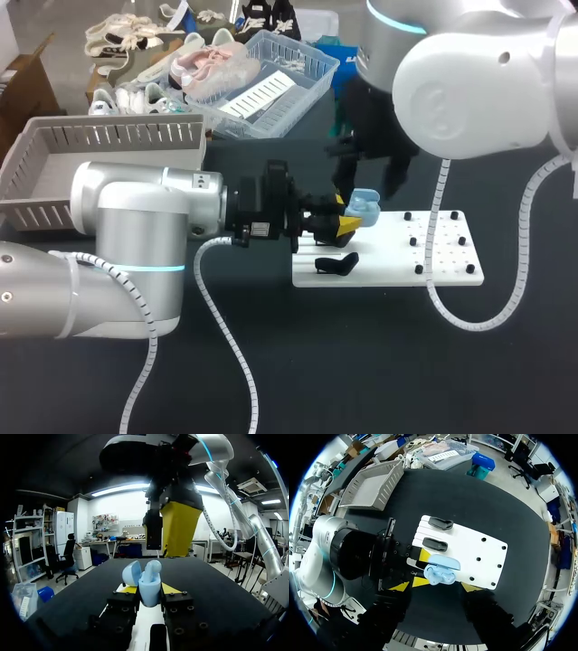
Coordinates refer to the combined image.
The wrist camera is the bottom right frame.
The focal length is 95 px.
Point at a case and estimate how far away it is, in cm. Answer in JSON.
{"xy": [440, 571], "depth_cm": 13.3}
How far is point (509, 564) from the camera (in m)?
0.26
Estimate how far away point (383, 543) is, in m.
0.13
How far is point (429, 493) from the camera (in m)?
0.30
